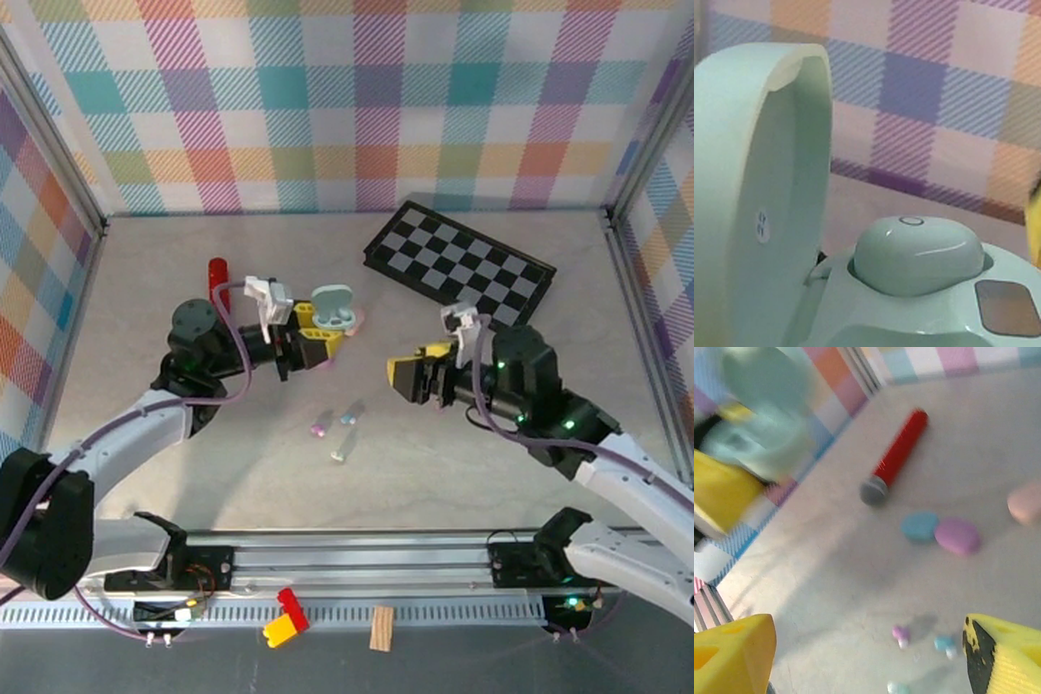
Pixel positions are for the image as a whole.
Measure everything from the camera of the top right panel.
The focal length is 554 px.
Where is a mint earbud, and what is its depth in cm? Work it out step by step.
Position in the image: (917, 256)
Endpoints: (853, 257), (984, 257)
Size in the image = 984 − 853 = 131 px
Actual size ≈ 2.0 cm
Depth = focal length × actual size ÷ size in the image = 554 × 2.0 ÷ 131 = 8.5 cm
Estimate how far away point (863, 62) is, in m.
0.775
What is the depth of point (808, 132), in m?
0.091
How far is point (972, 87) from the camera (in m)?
0.750
